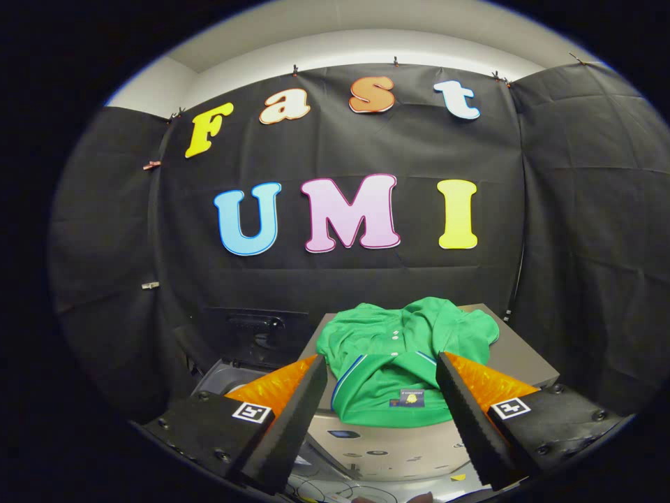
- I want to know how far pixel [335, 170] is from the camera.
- 32.4 inches
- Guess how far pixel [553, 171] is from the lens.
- 20.4 inches
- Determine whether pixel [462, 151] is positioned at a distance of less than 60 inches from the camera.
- Yes
